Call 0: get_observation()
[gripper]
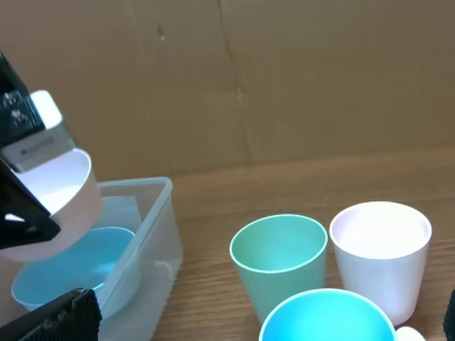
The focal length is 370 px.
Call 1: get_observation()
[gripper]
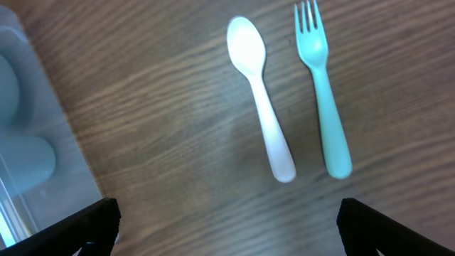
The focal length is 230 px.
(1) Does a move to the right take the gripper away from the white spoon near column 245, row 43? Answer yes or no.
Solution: No.
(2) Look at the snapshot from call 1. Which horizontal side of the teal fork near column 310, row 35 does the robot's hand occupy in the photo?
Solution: Left.
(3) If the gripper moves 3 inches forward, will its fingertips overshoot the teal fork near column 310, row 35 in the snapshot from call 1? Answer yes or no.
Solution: No.
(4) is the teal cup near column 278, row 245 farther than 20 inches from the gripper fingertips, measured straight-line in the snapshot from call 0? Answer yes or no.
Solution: No.
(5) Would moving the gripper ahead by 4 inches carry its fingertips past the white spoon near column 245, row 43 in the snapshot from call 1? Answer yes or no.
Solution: No.
